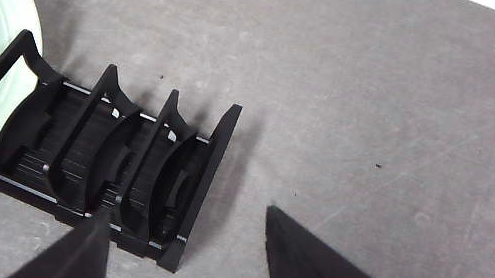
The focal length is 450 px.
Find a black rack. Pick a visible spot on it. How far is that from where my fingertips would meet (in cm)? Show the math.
Where the fingertips would meet: pixel (190, 222), depth ≈ 12.3 cm
Black rack: pixel (106, 150), depth ≈ 37.7 cm
Ahead = object depth − fingertip depth = 37.7 − 12.3 = 25.4 cm
Right of the fingertips ≈ -6.8 cm
Down from the fingertips ≈ 0.0 cm
Distance = √(ahead² + right² + down²) = √(25.4² + (-6.8)² + 0.0²) = 26.3 cm
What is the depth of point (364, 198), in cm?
40.5
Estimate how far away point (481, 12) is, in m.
0.559
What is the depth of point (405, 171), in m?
0.425
